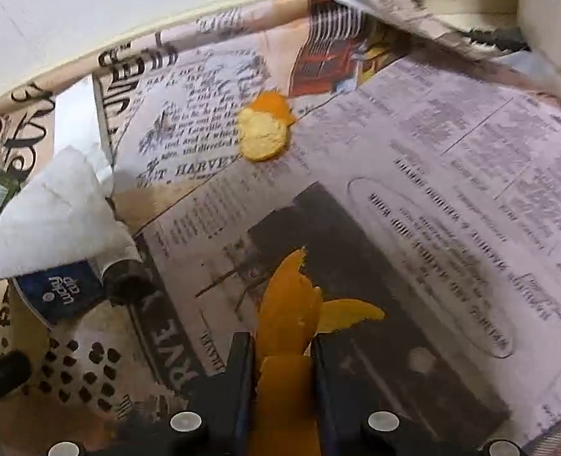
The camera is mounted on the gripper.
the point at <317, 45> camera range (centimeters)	33
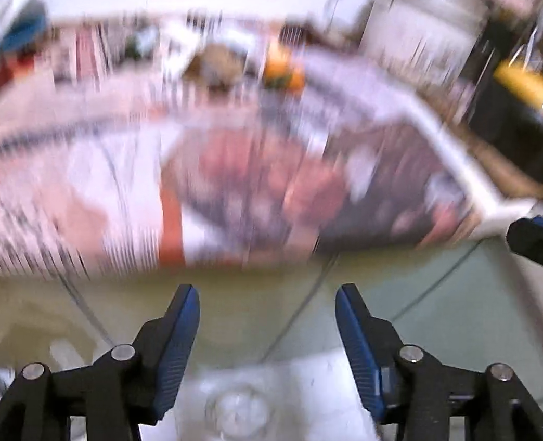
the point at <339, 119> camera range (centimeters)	46
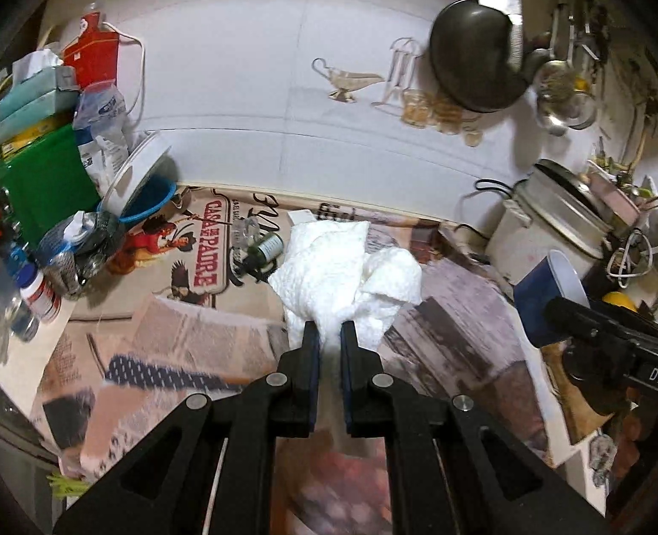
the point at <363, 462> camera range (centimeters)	23
